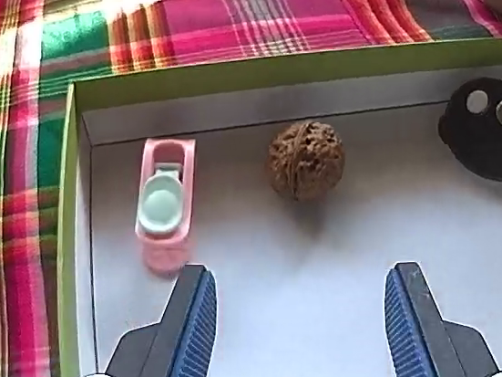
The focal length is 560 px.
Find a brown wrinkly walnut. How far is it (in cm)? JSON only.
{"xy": [305, 158], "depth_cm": 19.3}
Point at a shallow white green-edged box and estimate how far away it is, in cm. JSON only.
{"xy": [481, 302], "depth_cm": 18.4}
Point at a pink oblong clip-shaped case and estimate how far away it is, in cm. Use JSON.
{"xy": [167, 199], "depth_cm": 17.7}
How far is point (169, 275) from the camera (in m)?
0.18
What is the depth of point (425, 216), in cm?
20.6
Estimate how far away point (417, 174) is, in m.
0.22
